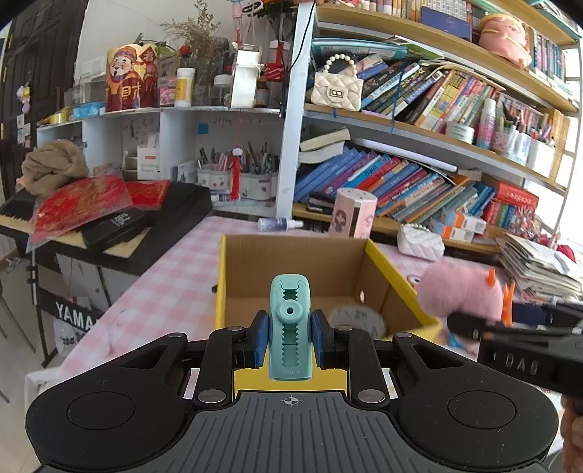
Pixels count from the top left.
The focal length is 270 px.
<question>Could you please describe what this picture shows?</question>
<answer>The picture shows a black gripper in front of a cluttered white table, on which an open yellow box stands behind a teal bottle-shaped object, with shelves full of books and assorted items in the background.</answer>
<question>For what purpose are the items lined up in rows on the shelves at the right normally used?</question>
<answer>Reading.</answer>
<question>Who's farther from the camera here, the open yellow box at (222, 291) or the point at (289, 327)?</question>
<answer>open yellow box</answer>
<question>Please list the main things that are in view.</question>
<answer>The view includes an open yellow box, a teal bottle-shaped object, shelves of books, cups holding pens and tools, a white handbag, and a black gripper.</answer>
